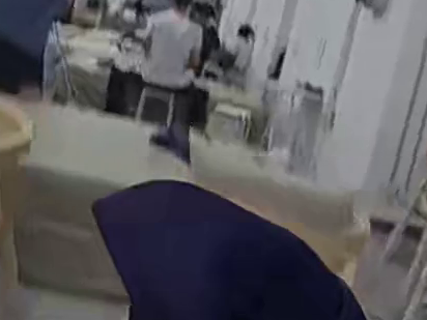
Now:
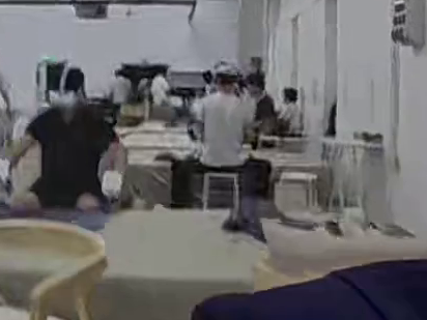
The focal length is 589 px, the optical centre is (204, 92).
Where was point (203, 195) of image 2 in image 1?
[137, 108]
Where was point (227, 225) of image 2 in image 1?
[154, 139]
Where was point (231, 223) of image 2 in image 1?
[159, 138]
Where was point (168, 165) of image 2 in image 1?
[108, 73]
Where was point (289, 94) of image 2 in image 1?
[243, 31]
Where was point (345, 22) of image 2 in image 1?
out of view
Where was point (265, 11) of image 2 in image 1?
out of view
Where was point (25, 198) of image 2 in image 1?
out of view
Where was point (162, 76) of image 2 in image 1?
out of view
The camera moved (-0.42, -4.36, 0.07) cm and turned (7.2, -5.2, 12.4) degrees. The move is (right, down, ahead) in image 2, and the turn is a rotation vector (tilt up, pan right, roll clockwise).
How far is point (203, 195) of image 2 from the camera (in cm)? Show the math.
Same point in image 1: (137, 108)
Lens distortion: small
Corrected for the turn = (137, 108) rotated by (-7.2, 5.2, -12.4) degrees = (203, 190)
Shift in y = 190 - 195 = -5 px, too small to triangulate
Depth: about 506.2 cm
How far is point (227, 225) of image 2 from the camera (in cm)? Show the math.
Same point in image 1: (154, 139)
Lens distortion: small
Corrected for the turn = (154, 139) rotated by (-7.2, 5.2, -12.4) degrees = (226, 218)
Shift in y = 218 - 225 = -7 px, too small to triangulate
Depth: about 280.0 cm
